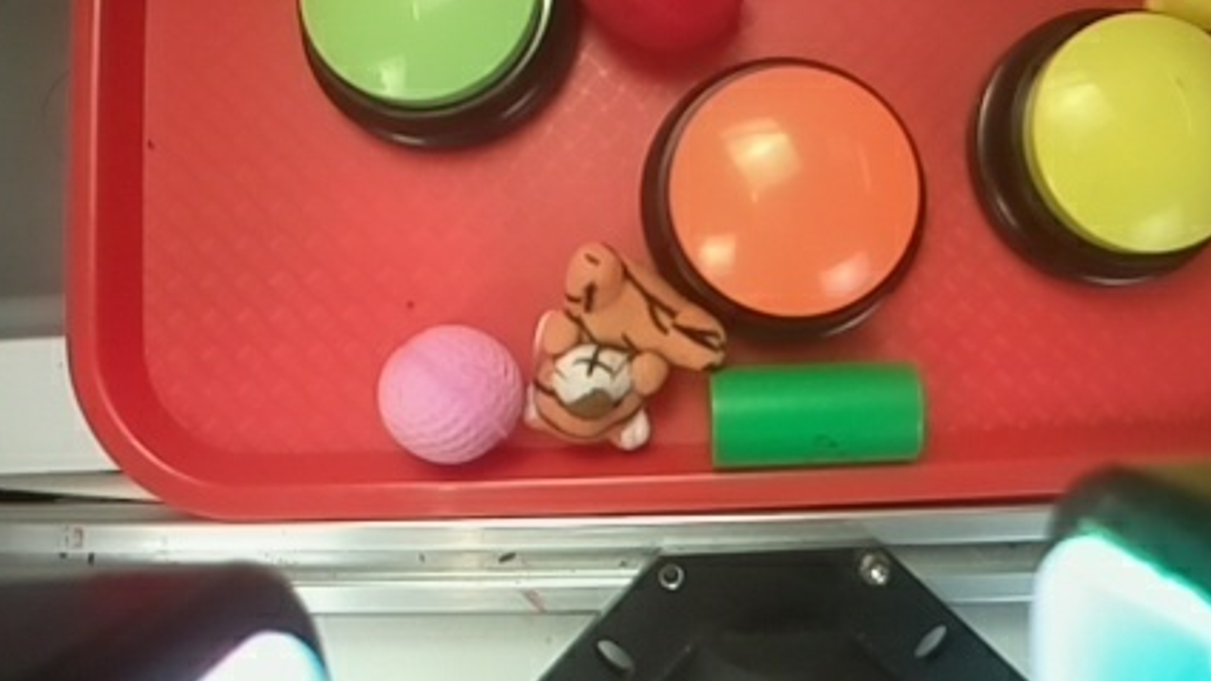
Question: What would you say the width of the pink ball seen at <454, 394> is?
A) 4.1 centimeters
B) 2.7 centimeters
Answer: A

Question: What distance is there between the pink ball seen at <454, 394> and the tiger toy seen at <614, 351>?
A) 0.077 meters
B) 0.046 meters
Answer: B

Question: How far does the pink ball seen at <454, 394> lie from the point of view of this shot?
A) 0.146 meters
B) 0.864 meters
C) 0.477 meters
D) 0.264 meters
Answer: D

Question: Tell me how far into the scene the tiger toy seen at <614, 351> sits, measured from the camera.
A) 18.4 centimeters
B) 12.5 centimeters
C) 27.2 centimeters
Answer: C

